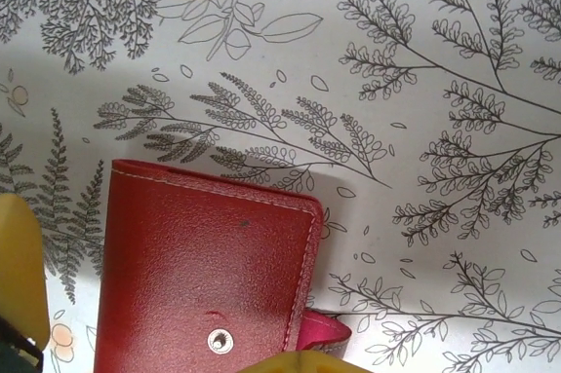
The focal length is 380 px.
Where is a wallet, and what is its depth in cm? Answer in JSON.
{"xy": [210, 254], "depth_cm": 12.1}
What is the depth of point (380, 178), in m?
0.126
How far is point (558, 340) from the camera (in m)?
0.121
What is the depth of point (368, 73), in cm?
12.2
